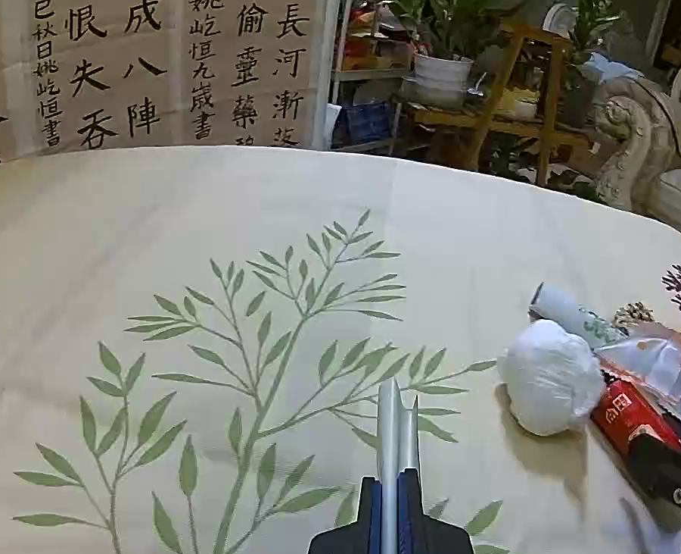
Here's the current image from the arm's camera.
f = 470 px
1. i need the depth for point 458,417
Approximately 0.178 m
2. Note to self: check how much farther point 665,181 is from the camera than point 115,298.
Approximately 1.033 m
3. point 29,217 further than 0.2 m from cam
Yes
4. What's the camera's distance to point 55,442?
Approximately 0.151 m
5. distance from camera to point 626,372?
Approximately 0.175 m
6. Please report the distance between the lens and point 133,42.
Approximately 0.700 m
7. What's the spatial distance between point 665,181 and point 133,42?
Approximately 1.532 m
